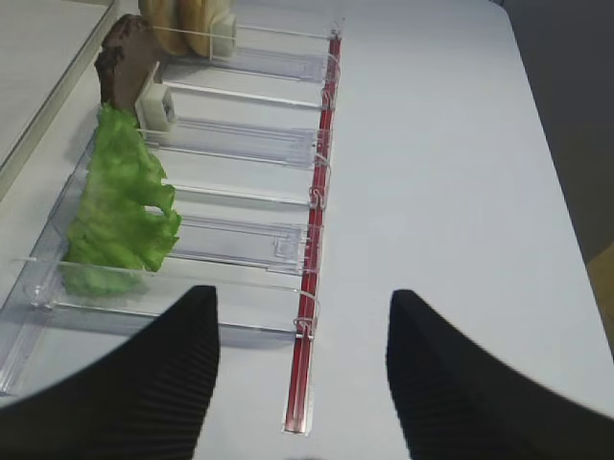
Q: Is the red strip at (312, 288) located more distant from the camera compared to pixel (362, 203)? Return a boolean.
A: false
Q: Is pixel (109, 144) located more distant from the camera compared to pixel (436, 394)? Return a boolean.
A: true
Q: Is pixel (39, 44) located more distant from the camera compared to pixel (482, 353)? Return a boolean.
A: true
Q: Is pixel (532, 211) located more distant from the camera compared to pixel (288, 57)? Return a boolean.
A: false
Q: Measure the straight-line distance from pixel (532, 211) to the red strip at (312, 288). Report lengths in m. Number only.
A: 0.196
